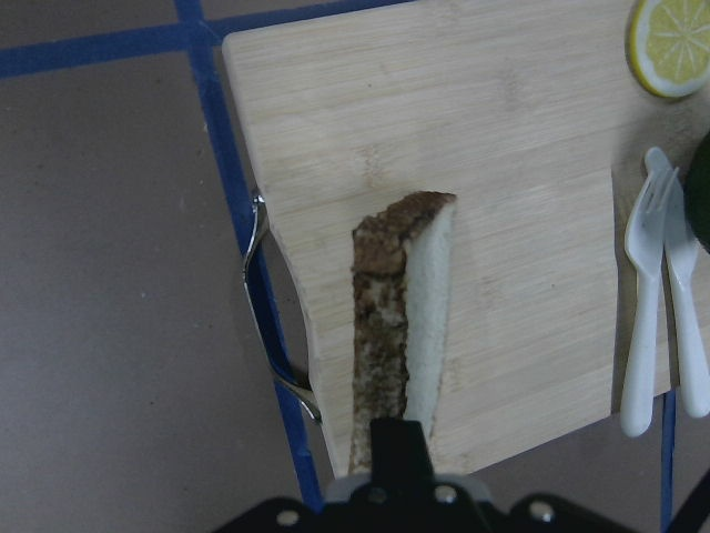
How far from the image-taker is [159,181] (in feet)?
0.70

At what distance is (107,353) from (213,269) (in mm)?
58

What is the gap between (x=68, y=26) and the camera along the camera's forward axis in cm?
19.2

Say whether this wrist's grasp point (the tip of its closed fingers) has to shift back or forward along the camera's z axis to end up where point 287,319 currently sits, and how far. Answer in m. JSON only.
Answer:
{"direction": "forward", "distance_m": 0.084}

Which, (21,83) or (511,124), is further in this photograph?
(511,124)

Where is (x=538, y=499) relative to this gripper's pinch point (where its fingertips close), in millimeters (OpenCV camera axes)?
(26, -10, -54)

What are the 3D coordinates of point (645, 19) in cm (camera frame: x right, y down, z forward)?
(14.1, -12.1, 25.1)

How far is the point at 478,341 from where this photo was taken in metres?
0.26

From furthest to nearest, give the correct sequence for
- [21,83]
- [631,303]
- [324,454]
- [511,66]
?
[631,303] > [324,454] > [511,66] > [21,83]

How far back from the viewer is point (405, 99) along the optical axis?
8.89 inches

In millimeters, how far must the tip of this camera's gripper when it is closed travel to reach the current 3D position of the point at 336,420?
92

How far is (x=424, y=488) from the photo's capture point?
0.12 metres

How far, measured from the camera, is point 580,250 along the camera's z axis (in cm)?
27.3

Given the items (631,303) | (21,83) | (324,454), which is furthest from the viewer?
(631,303)

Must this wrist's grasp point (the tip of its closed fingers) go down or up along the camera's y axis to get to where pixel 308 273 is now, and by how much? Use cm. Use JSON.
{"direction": "up", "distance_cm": 5.5}

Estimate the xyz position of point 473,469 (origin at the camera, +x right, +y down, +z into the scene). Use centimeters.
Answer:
(6.3, 11.0, 28.1)

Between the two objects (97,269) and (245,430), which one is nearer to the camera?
(97,269)

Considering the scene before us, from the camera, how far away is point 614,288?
28.7cm

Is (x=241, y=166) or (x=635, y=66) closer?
(x=241, y=166)

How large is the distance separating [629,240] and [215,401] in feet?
0.75

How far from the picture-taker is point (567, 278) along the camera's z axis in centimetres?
27.4

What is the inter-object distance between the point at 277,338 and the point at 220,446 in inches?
2.39

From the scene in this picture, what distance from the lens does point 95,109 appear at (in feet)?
0.66

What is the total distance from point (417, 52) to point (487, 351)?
0.15 meters

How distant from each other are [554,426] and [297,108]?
0.23 metres

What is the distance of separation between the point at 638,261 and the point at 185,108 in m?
0.24

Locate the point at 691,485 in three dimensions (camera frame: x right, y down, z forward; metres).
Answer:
(0.235, 0.154, 0.361)
